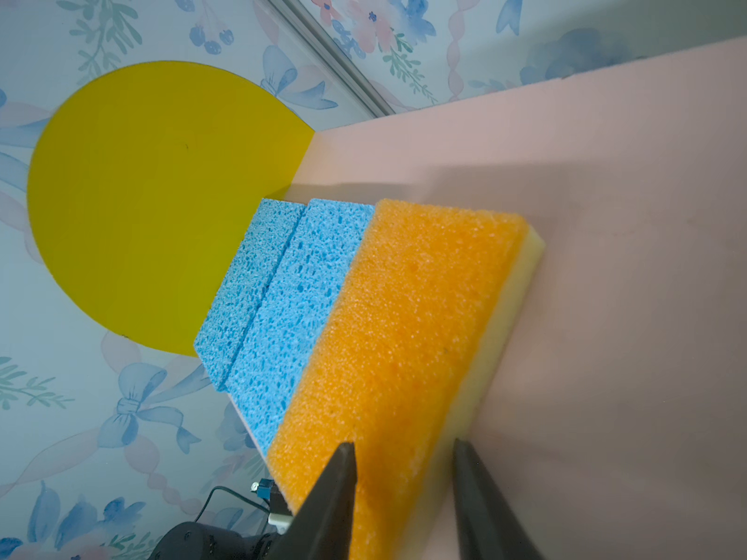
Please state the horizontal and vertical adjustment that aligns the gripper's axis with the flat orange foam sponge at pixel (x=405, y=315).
Move the gripper 0.1 in right and 1.1 in up.
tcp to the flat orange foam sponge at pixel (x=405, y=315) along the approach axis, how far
Looks like 1.2 in.
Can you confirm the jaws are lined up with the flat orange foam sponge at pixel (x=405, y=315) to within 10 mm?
No
